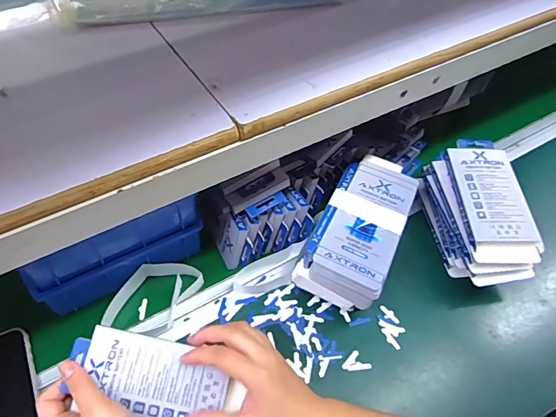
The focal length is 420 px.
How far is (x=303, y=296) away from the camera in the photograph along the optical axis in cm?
51.7

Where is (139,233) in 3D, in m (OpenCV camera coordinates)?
(-0.154, 0.028, 0.463)

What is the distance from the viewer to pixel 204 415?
1.241 ft

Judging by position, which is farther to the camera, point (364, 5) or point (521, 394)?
point (364, 5)

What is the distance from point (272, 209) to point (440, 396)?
0.890 feet

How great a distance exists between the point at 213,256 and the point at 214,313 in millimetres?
77

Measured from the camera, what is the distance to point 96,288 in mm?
480

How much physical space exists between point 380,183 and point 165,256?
10.98 inches

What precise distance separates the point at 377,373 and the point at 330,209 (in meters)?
0.189

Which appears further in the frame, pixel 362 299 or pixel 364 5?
pixel 364 5

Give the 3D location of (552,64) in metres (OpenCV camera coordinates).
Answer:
(0.668, -0.353, 1.069)

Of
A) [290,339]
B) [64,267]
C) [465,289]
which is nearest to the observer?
[64,267]

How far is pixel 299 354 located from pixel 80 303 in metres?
0.257

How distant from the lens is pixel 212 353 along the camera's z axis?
0.378m

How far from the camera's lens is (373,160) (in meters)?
0.561

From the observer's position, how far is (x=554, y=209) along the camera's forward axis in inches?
24.42

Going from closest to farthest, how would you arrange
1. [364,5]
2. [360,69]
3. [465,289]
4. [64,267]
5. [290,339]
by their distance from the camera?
[64,267] → [290,339] → [465,289] → [364,5] → [360,69]

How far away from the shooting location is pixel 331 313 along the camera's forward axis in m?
0.506

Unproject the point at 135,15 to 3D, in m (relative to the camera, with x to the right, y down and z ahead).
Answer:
(-0.155, -0.210, 0.455)

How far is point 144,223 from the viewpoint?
461 millimetres

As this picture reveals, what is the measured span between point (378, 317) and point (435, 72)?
28.5 centimetres

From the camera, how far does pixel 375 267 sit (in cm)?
46.2
